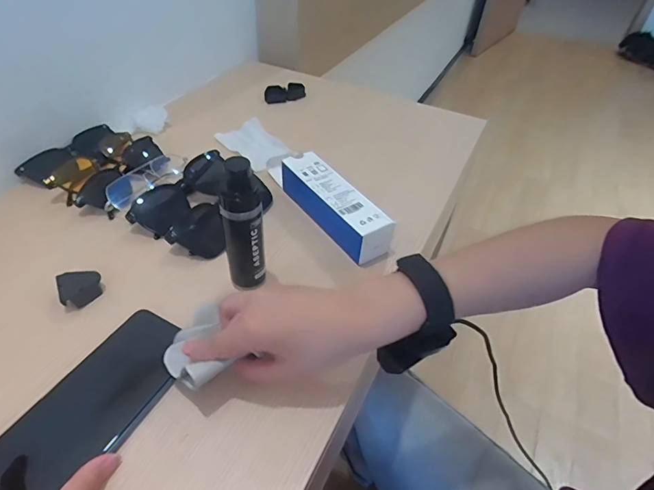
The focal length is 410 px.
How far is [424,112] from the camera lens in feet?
2.391

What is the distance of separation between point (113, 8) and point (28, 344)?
0.846 metres

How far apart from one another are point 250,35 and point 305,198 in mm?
570

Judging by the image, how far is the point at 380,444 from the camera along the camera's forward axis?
1.938 feet

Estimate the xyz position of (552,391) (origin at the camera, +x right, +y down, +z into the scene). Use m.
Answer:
(0.588, 0.382, 1.091)

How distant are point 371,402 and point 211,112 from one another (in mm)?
523

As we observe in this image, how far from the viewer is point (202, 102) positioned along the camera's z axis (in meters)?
0.661

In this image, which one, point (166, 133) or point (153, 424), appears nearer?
point (153, 424)

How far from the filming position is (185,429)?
1.036ft

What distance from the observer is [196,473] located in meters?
0.299

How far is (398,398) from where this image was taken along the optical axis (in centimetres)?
60.0

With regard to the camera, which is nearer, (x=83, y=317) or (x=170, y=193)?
(x=83, y=317)

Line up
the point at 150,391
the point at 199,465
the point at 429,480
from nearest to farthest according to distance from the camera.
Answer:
the point at 199,465
the point at 150,391
the point at 429,480

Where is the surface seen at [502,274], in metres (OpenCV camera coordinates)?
(0.139, 0.024, 0.331)

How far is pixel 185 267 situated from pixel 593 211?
97.57 inches

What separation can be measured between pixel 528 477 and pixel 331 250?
0.401 metres

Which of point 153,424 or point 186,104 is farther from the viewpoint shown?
point 186,104

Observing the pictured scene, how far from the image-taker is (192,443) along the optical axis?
311 mm

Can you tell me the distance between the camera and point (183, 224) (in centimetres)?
47.1

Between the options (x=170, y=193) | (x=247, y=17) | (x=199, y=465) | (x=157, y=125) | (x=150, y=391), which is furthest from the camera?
(x=247, y=17)

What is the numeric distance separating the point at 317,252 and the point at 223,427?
20.8cm

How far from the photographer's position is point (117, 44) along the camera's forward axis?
0.939 meters

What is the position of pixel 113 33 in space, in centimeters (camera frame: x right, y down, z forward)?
(-49.1, -48.6, 92.4)
